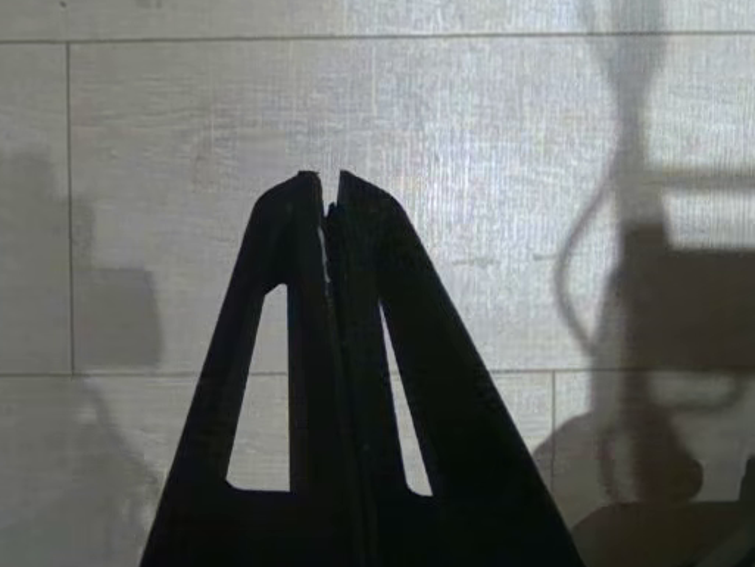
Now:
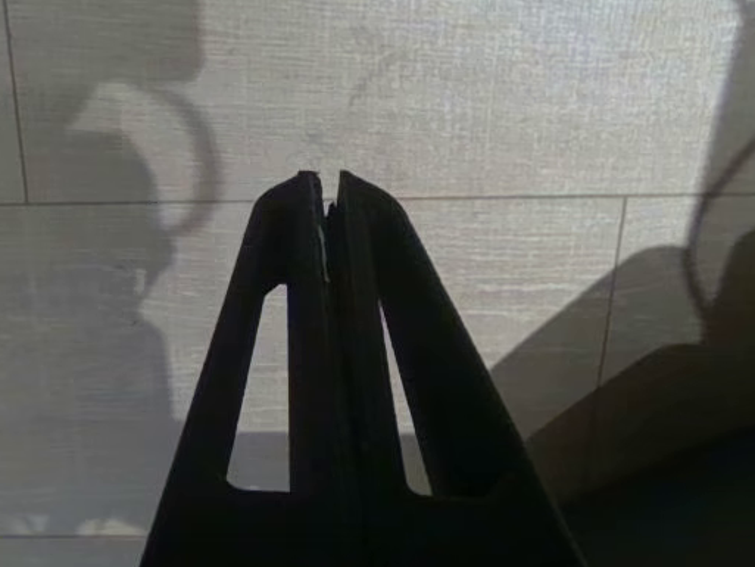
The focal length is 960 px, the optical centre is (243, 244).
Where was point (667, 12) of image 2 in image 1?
[565, 224]
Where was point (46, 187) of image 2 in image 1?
[89, 360]
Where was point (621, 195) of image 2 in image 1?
[550, 369]
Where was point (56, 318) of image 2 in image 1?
[88, 476]
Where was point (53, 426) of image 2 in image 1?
out of view
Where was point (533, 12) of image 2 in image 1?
[464, 224]
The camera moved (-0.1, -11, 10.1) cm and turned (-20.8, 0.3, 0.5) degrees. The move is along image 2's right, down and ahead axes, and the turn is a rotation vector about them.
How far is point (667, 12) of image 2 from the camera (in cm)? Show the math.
Same point in image 1: (565, 224)
Lens distortion: small
With the camera's turn undone = (565, 224) rotated by (20.8, -0.3, -0.5) degrees = (583, -147)
Disparity in y = -147 - 12 = -159 px
Pixels from centre = -147 - 244 = -391 px
Depth = (focal length × move down - pixels from centre × move ahead) / disparity = (960 × (-11) - (-391) × 10.1) / (-159) = (-10560 - (-3949.1)) / (-159) = -6610.9 / (-159) = 41.6 cm
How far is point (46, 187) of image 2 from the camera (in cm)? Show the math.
Same point in image 1: (89, 360)
Lens distortion: small
With the camera's turn undone = (89, 360) rotated by (20.8, -0.3, -0.5) degrees = (80, 8)
Disparity in y = 8 - 187 = -179 px
Pixels from centre = 8 - 244 = -236 px
Depth = (focal length × move down - pixels from centre × move ahead) / disparity = (960 × (-11) - (-236) × 10.1) / (-179) = (-10560 - (-2383.6)) / (-179) = -8176.4 / (-179) = 45.7 cm
